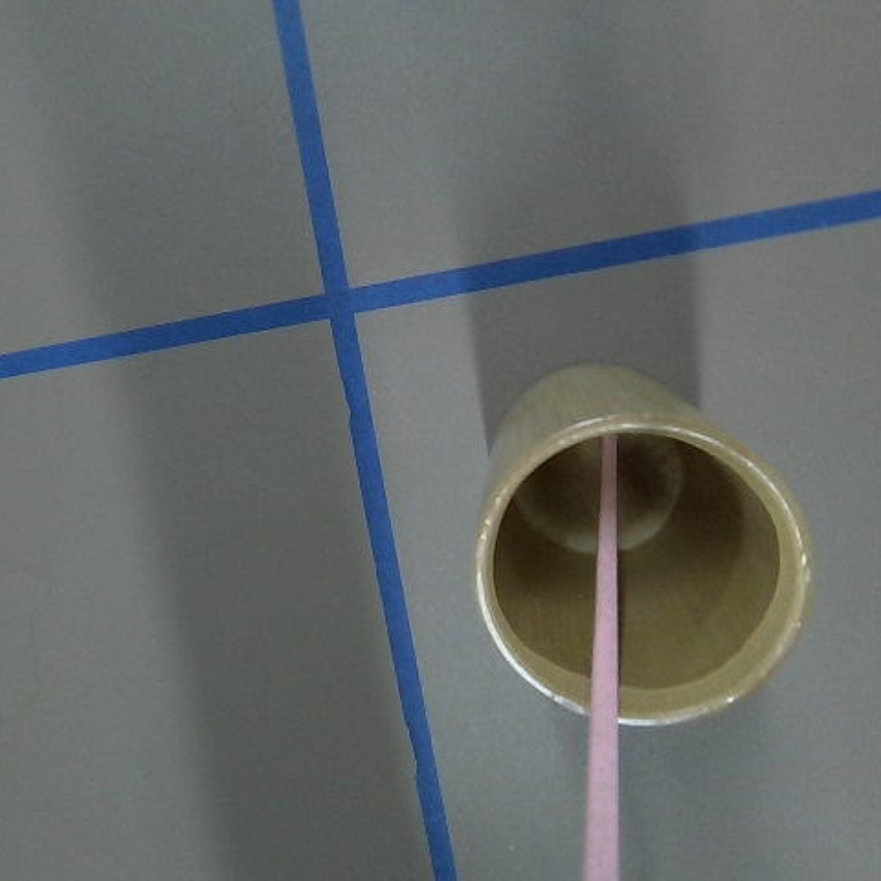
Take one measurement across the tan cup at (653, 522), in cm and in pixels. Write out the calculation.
True size ≈ 7.8 cm
Endpoints: (536, 685), (719, 432)
Apparent size = sqrt((719 - 536)^2 + (685 - 432)^2) = 312 px
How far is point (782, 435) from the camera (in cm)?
32.1
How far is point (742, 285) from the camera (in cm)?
31.3
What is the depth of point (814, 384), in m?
0.316
